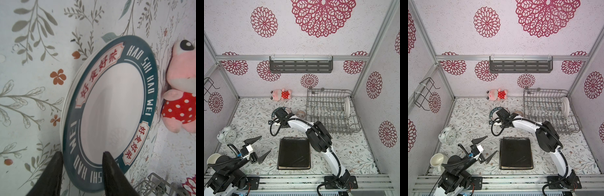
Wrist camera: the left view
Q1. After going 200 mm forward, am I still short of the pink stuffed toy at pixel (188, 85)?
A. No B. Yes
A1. A

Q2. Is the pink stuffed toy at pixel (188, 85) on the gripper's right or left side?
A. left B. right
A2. B

